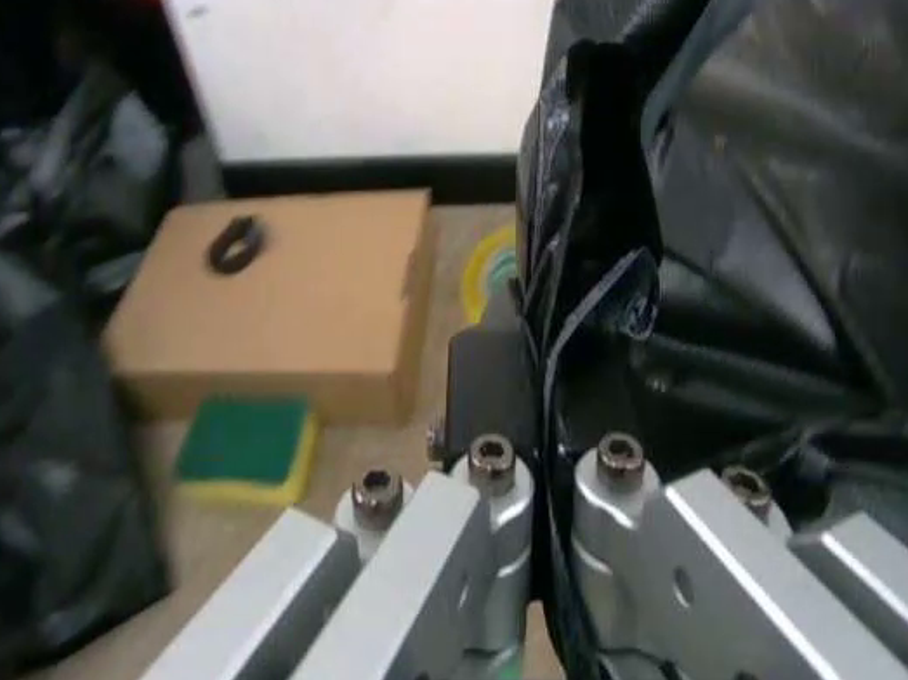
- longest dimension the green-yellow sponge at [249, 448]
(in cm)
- about 11.4 cm
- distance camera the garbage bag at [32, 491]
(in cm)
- about 41.8 cm
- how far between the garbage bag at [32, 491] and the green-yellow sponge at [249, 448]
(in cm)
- about 15.3 cm
